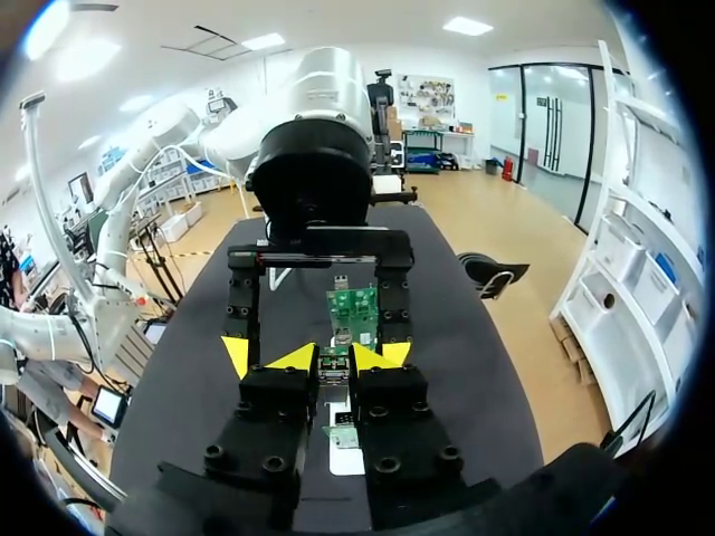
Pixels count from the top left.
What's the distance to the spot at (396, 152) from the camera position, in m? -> I'd estimate 2.97 m.
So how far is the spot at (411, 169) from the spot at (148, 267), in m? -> Straight line: 3.88 m.
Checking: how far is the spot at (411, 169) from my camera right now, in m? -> Close to 3.32 m.
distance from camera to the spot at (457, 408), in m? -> Roughly 0.25 m.
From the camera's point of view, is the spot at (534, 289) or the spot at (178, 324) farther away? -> Farther: the spot at (534, 289)
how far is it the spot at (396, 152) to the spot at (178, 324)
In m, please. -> Close to 3.23 m.
